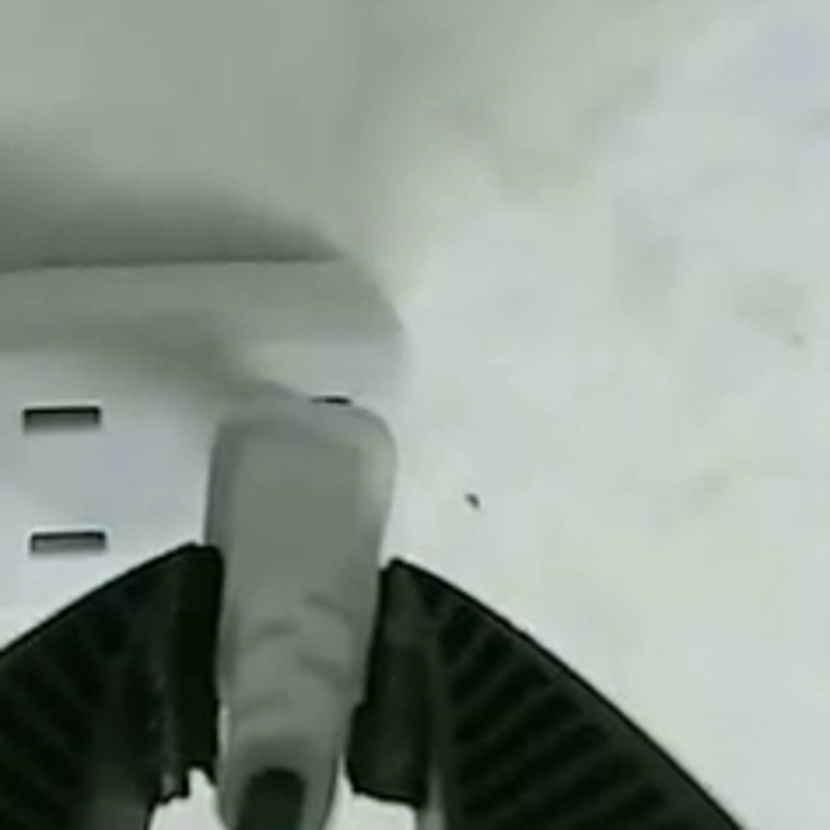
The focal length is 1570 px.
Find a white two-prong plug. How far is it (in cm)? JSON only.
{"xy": [302, 502], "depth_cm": 12.1}
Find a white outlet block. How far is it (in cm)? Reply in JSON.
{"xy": [106, 467], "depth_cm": 14.3}
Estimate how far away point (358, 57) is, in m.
0.150
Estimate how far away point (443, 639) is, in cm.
12.2
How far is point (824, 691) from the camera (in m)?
0.176
